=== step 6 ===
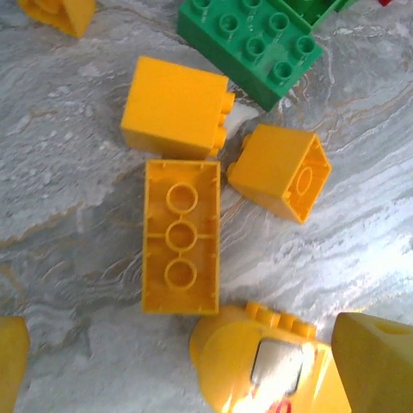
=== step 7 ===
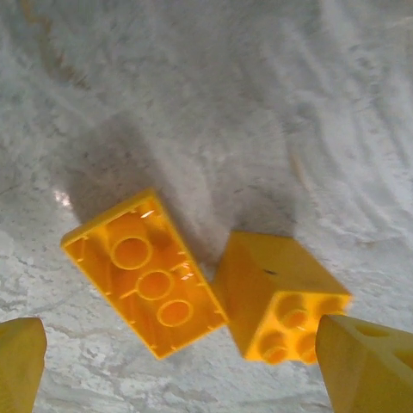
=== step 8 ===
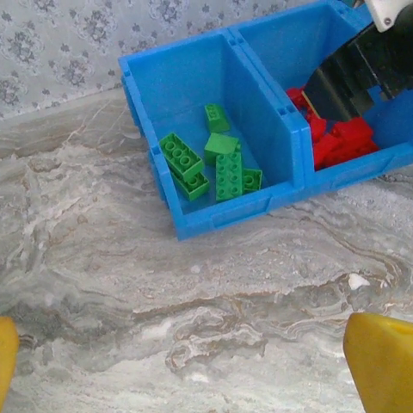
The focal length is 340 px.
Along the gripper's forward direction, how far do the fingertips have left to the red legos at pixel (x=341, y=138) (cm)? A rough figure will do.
36 cm
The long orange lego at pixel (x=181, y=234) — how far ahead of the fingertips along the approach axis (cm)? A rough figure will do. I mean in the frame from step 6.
6 cm
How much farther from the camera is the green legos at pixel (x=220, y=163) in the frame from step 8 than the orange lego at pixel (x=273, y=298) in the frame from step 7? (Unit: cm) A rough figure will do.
32 cm
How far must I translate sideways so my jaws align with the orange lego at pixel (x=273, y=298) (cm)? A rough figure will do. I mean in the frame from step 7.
Right: 3 cm
